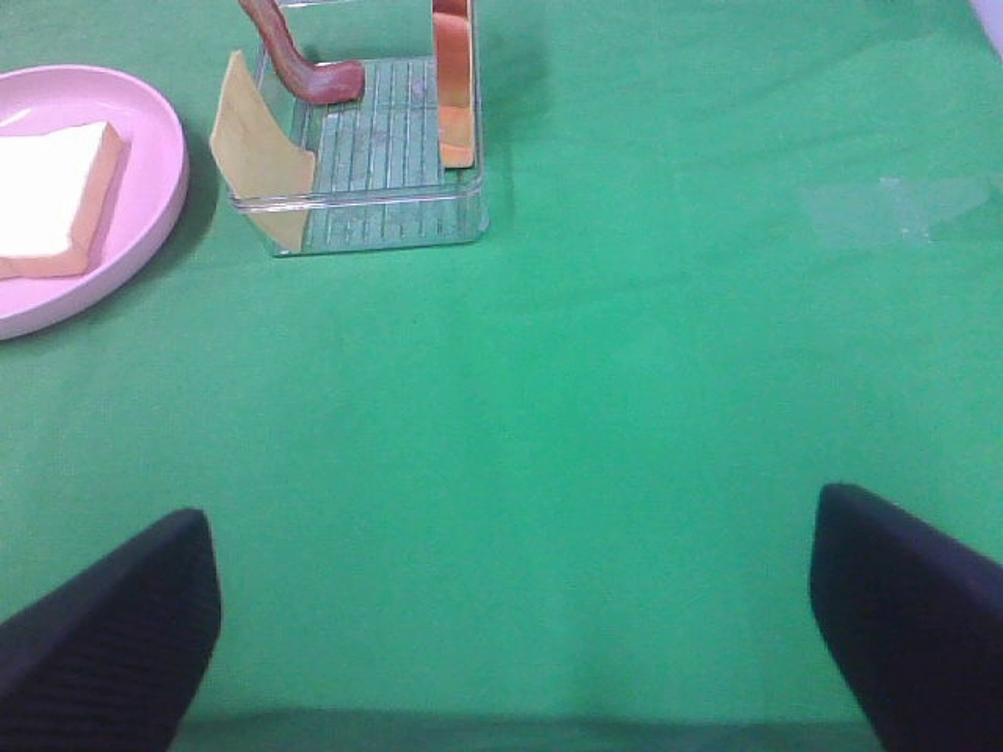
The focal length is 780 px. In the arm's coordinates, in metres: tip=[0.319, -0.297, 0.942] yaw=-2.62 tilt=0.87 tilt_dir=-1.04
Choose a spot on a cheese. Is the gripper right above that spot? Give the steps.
Cheese: at (57, 173)
Spot straight below the gripper: (489, 691)
Error right in the picture ≈ -0.246 m
Error up in the picture ≈ 0.274 m
Picture right, in the arm's axes = (cos(yaw), sin(yaw)) = (cos(-2.62), sin(-2.62)) = (-0.867, -0.498)
Picture up, in the arm's axes = (-sin(yaw), cos(yaw)) = (0.498, -0.867)
Move = error right × picture right + error up × picture up = -0.246 × (-0.867, -0.498) + 0.274 × (0.498, -0.867) = (0.350, -0.115) m
Goal = tip + move = (0.319, -0.297) + (0.350, -0.115) = (0.669, -0.412) m
Distance to move = √(0.350² + (-0.115)²) = 0.368 m
Lined up (within 0.02 m)? 0.368 ≥ 0.02, so no
